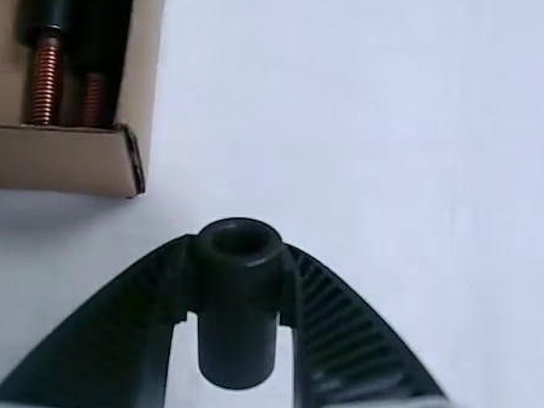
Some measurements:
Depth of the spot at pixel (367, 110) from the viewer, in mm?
~198 millimetres
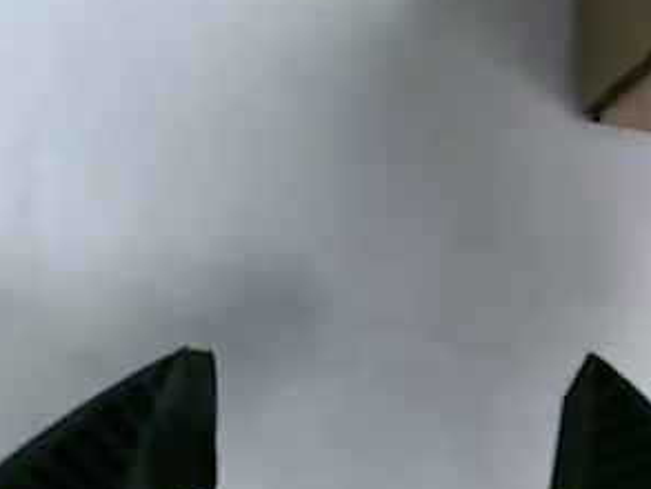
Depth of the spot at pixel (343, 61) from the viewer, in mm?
~180 millimetres
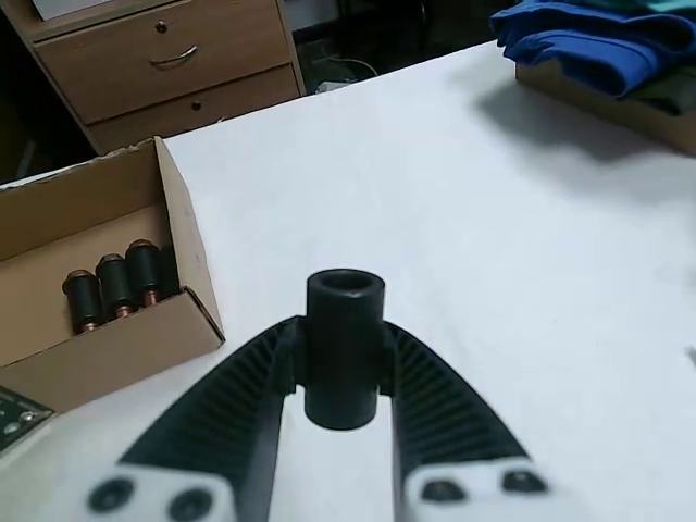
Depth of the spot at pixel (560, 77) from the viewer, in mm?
~341 millimetres
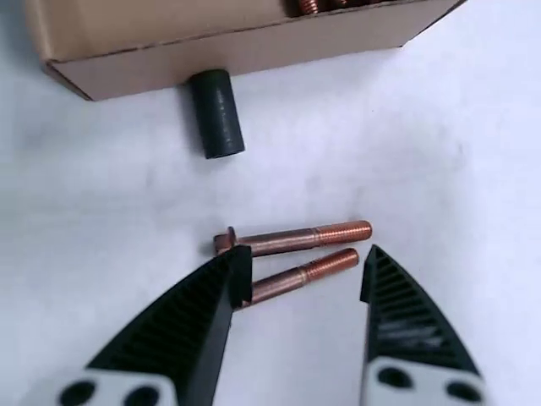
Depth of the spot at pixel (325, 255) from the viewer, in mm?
~180 millimetres
